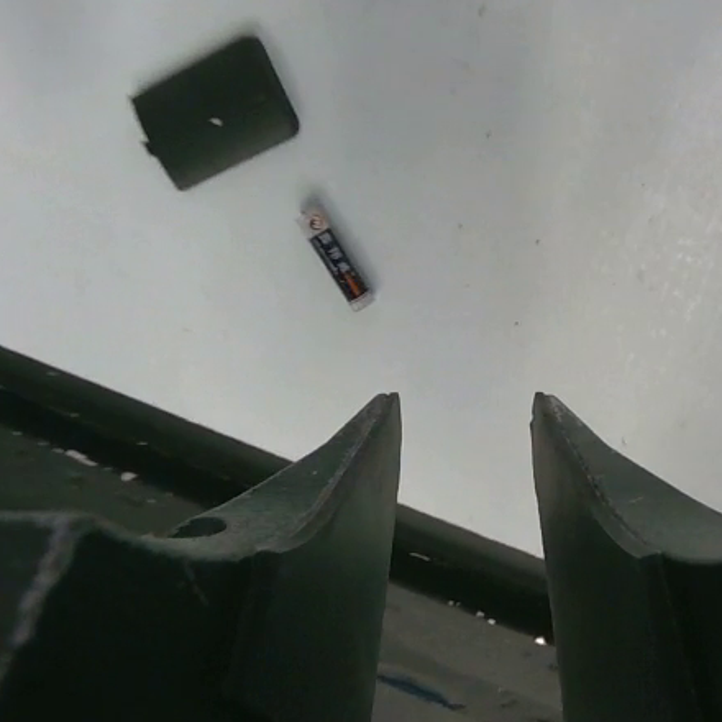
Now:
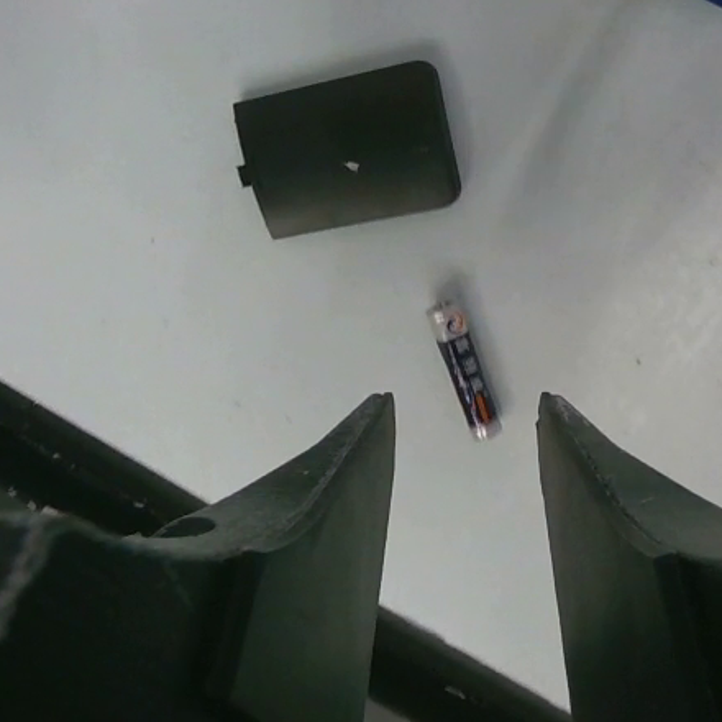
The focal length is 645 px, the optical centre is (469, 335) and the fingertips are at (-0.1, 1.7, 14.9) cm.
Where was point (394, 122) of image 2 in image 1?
[239, 83]
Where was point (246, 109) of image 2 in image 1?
[141, 100]
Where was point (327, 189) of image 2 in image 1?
[208, 145]
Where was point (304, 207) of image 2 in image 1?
[195, 163]
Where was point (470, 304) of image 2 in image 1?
[326, 207]
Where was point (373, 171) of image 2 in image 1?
[234, 123]
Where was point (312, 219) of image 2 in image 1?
[203, 170]
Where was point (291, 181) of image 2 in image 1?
[182, 145]
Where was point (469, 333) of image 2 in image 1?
[330, 228]
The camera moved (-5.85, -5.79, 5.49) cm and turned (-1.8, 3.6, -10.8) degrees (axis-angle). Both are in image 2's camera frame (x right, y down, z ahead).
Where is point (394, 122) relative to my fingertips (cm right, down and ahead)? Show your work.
In image 1: (239, 83)
Lens distortion: small
Corrected for the turn = (239, 83) rotated by (1.8, -3.6, 10.8) degrees = (245, 9)
Shift in x = 245 - 394 = -149 px
Pixels from centre = 245 - 469 = -224 px
Depth = (focal length * move right - pixels from centre * move ahead) / shift = (645 * (-5.85) - (-224) * 5.49) / (-149) = (-3773.25 - (-1229.76)) / (-149) = -2543.49 / (-149) = 17.1 cm
Right of the camera = (x - centre x) * depth / focal length = (394 - 469) * 17.1 / 645 = -2.0 cm
Down from the camera = (y - centre y) * depth / focal length = (122 - 335) * 17.1 / 645 = -5.6 cm
From the fingertips = (right, down, depth) - fingertips = (-2.0, -5.6, 17.1) - (-0.1, 1.7, 14.9) = (-1.9, -7.3, 2.2) cm
If I closed now, would that point be between the fingertips? no
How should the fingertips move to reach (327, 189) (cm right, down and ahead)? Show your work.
In image 1: (208, 145)
Lens distortion: small
Corrected for the turn = (208, 145) rotated by (1.8, -3.6, 10.8) degrees = (201, 66)
Shift in x = 201 - 327 = -126 px
Pixels from centre = 201 - 469 = -268 px
Depth = (focal length * move right - pixels from centre * move ahead) / shift = (645 * (-5.85) - (-268) * 5.49) / (-126) = (-3773.25 - (-1471.32)) / (-126) = -2301.93 / (-126) = 18.3 cm
Right of the camera = (x - centre x) * depth / focal length = (327 - 469) * 18.3 / 645 = -4.0 cm
Down from the camera = (y - centre y) * depth / focal length = (189 - 335) * 18.3 / 645 = -4.1 cm
From the fingertips = (right, down, depth) - fingertips = (-4.0, -4.1, 18.3) - (-0.1, 1.7, 14.9) = (-3.9, -5.8, 3.4) cm
If I closed now, would that point be between the fingertips? no
